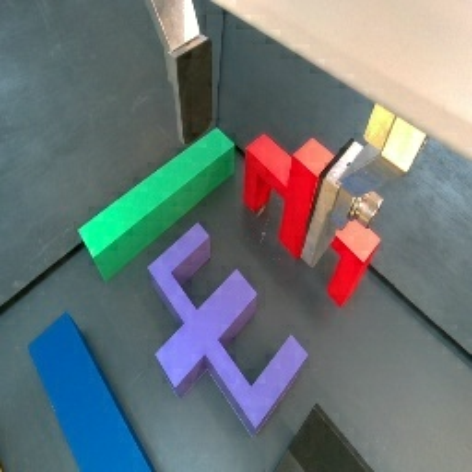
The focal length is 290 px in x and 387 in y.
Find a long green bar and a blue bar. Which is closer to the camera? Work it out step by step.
Long green bar: at (117, 235), depth ≈ 30.7 cm
Blue bar: at (96, 430), depth ≈ 22.0 cm
Depths: 22.0 < 30.7
Closer: blue bar
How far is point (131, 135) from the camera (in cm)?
36.6
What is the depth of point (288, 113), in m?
0.38
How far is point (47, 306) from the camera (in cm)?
30.7
